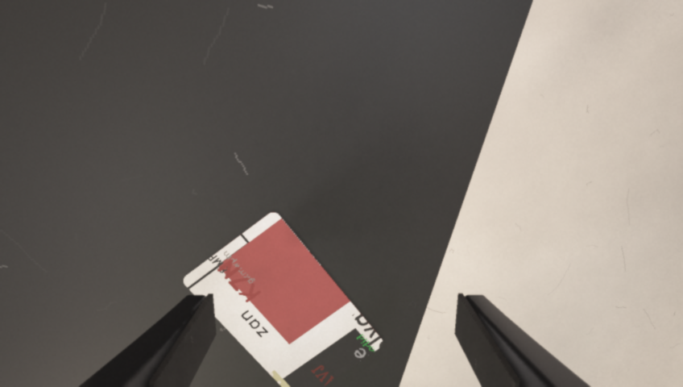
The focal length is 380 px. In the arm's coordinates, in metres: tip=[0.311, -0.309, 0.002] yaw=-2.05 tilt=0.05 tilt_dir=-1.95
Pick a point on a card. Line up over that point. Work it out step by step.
Card: pixel (284, 306)
Spot straight below the gripper: (329, 249)
Offset right in the picture ≈ -0.021 m
Offset up in the picture ≈ -0.028 m
Picture right, in the arm's axes = (cos(yaw), sin(yaw)) = (cos(-2.05), sin(-2.05)) = (-0.461, -0.887)
Picture up, in the arm's axes = (-sin(yaw), cos(yaw)) = (0.887, -0.461)
Move = offset right × picture right + offset up × picture up = -0.021 × (-0.461, -0.887) + (-0.028) × (0.887, -0.461) = (-0.015, 0.032) m
Target = tip + move = (0.311, -0.309) + (-0.015, 0.032) = (0.296, -0.277) m
Length of the move = √((-0.015)² + 0.032²) = 0.035 m
Lined up to begin with (within 0.02 m)? 0.035 ≥ 0.02, so no
